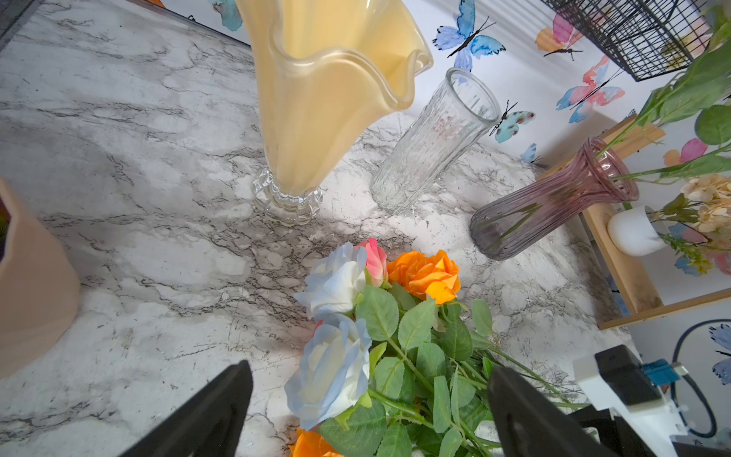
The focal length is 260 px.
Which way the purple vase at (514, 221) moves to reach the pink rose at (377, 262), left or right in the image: left.
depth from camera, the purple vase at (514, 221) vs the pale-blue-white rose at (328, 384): farther
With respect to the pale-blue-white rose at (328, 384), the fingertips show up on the right side of the frame.
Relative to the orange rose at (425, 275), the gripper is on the left.
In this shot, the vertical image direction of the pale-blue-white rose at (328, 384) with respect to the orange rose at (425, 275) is down.
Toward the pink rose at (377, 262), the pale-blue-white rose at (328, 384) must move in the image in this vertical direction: up.
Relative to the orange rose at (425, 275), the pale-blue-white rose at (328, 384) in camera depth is closer.
